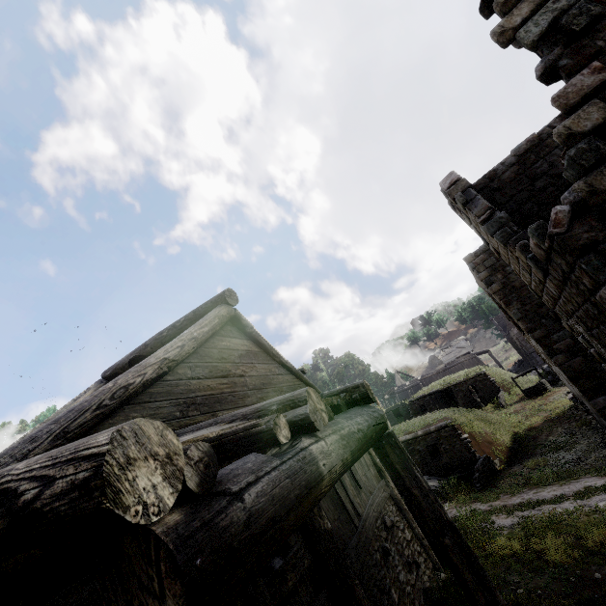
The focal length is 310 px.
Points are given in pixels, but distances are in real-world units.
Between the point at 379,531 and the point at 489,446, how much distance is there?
14091 millimetres

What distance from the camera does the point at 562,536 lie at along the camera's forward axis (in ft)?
27.2

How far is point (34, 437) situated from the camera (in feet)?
10.00

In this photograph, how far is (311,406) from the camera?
3059 millimetres

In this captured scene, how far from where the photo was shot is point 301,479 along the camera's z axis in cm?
220

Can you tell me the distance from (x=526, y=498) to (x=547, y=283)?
31.3 feet

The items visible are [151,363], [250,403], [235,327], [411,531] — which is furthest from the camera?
[411,531]

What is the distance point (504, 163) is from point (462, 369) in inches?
1875

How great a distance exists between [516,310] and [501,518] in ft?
29.7

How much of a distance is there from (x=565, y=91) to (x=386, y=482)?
9.81 metres

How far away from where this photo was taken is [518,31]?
4.72 m

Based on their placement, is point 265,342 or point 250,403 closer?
point 250,403

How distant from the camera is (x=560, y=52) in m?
4.41

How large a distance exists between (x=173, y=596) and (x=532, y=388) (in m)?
31.6

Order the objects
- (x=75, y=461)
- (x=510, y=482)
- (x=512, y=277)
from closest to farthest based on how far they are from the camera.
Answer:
(x=75, y=461), (x=510, y=482), (x=512, y=277)

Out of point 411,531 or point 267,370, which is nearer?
point 267,370

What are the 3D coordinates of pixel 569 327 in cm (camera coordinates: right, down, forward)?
(692, 63, 805)

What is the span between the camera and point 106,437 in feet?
4.49

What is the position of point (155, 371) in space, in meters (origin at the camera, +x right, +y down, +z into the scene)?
(-2.17, 1.00, 4.54)

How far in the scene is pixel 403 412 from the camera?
36870mm

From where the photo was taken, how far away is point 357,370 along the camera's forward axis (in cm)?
7234

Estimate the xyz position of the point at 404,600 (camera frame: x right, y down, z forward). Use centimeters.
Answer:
(214, 628, 652)

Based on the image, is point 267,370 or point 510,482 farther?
point 510,482
